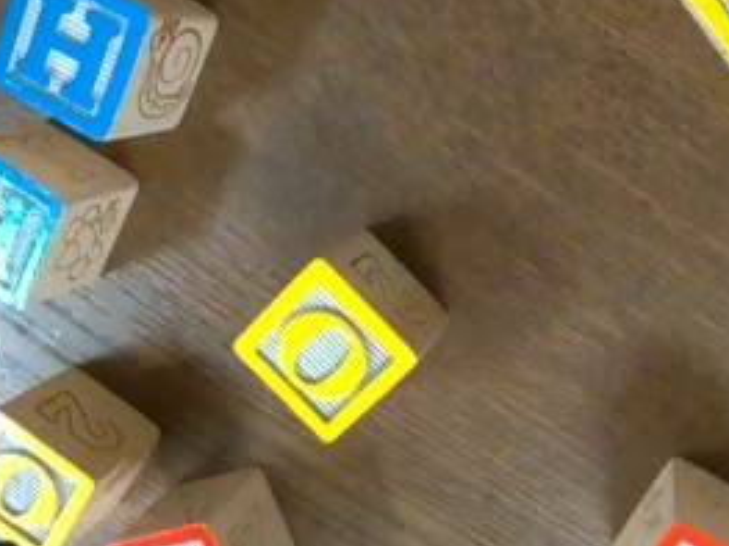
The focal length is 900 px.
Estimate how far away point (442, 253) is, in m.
0.212
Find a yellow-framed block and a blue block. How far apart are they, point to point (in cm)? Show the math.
Yellow-framed block: pixel (347, 320), depth: about 18.7 cm
Blue block: pixel (78, 23), depth: about 18.2 cm
Difference in the image plane: about 8.1 cm
Depth difference = 18.7 - 18.2 = 0.5 cm
Straight-line distance = sqrt(difference in the image plane^2 + depth difference^2) = sqrt(8.1^2 + 0.5^2) = 8.1 cm
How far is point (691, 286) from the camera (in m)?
0.204
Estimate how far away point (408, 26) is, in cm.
20.1
